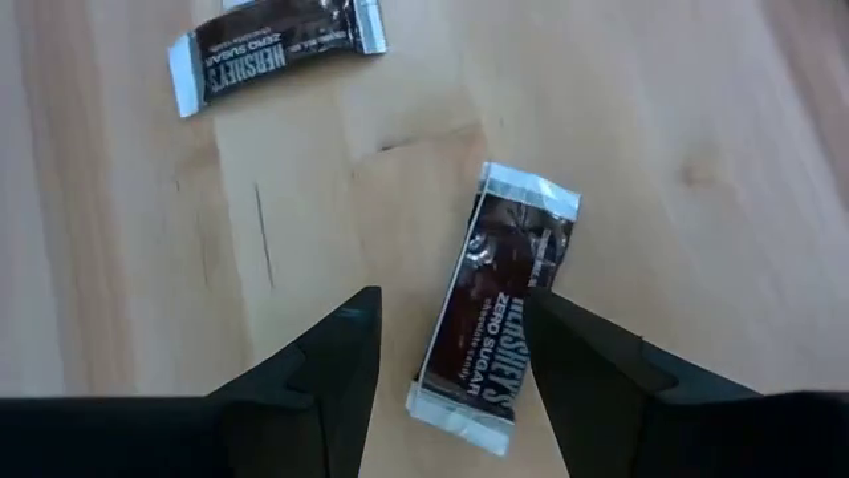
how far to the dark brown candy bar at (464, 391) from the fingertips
2.6 centimeters from the fingertips.
